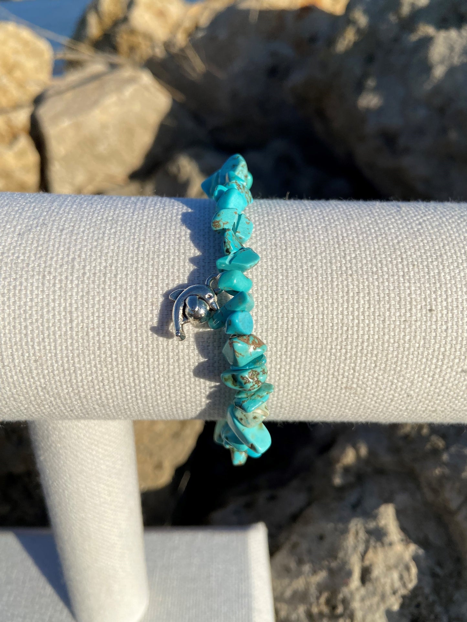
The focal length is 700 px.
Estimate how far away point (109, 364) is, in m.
0.156
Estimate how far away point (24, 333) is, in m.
0.153
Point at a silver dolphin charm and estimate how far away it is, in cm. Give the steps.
Location: (192, 306)
Endpoints: (174, 326), (210, 287)
Apparent size = √((210 − 174)² + (326 − 287)²) = 53 px
Real size ≈ 1.1 cm
Distance from the camera = focal length × real size ÷ apparent size = 700 × 1.1 ÷ 53 = 14.5 cm
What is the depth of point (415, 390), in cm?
16.1
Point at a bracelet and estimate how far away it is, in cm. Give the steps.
Location: (231, 315)
Endpoints: (224, 163), (244, 462)
Apparent size = √((244 − 224)² + (462 − 163)²) = 300 px
Real size ≈ 6.6 cm
Distance from the camera = focal length × real size ÷ apparent size = 700 × 6.6 ÷ 300 = 15.4 cm
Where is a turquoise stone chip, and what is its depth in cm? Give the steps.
Location: (249, 433)
Endpoints: (227, 417), (269, 447)
Apparent size = √((269 − 227)² + (447 − 417)²) = 52 px
Real size ≈ 1.2 cm
Distance from the camera = focal length × real size ÷ apparent size = 700 × 1.2 ÷ 52 = 16.2 cm
